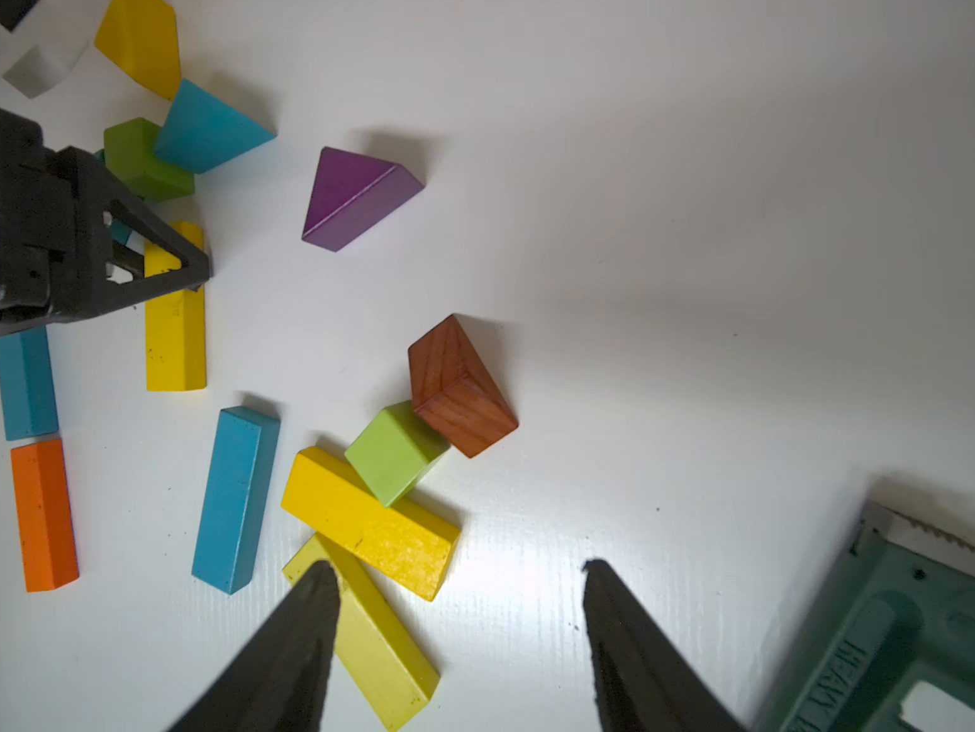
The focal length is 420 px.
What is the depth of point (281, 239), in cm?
23.1
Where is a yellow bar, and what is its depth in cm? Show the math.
Pixel: (400, 539)
Edges: (290, 474), (446, 566)
Apparent size = sqrt((446 - 290)^2 + (566 - 474)^2) = 181 px
Physical size: about 8.9 cm
Depth = focal length * physical size / apparent size = 420 * 8.9 / 181 = 20.7 cm
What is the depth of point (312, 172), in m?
0.226
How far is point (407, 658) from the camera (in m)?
0.200
